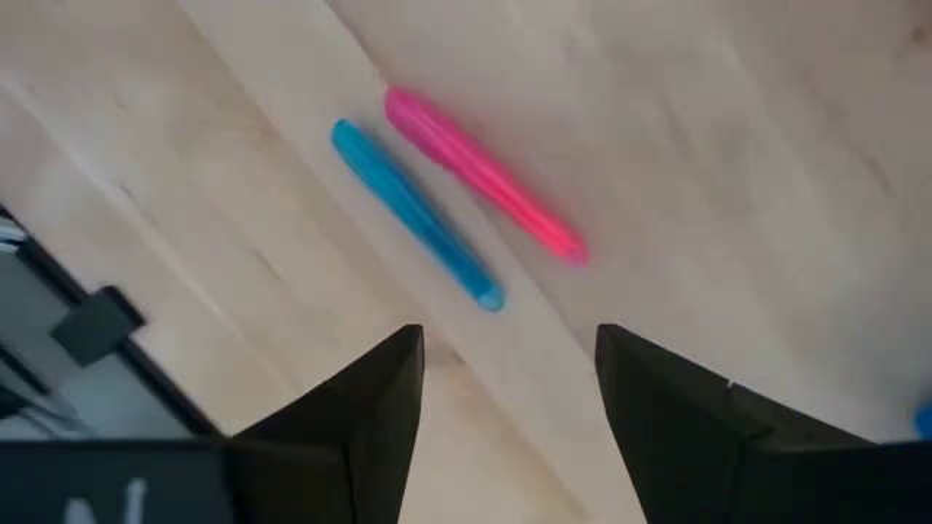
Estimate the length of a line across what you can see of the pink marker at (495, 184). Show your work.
Real size ≈ 9.0 cm
Opposite edges: (387, 93), (586, 261)
Size in the image = √((586 - 387)² + (261 - 93)²) = 260 px
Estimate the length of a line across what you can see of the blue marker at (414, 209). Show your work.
Real size ≈ 8.9 cm
Opposite edges: (335, 126), (503, 302)
Size in the image = √((503 - 335)² + (302 - 126)²) = 243 px
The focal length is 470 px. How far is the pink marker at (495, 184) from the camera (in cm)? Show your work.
Depth = focal length · real size / size in the image = 470 · 9.0 / 260 = 16.3 cm
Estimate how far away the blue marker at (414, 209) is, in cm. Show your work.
Depth = focal length · real size / size in the image = 470 · 8.9 / 243 = 17.2 cm
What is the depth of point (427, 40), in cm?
15.3
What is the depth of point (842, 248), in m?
0.15
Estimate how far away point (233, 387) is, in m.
0.24
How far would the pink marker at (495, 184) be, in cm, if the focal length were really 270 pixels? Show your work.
Depth = focal length · real size / size in the image = 270 · 9.0 / 260 = 9.3 cm
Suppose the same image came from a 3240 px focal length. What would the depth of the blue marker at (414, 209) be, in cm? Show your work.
Depth = focal length · real size / size in the image = 3240 · 8.9 / 243 = 118.7 cm
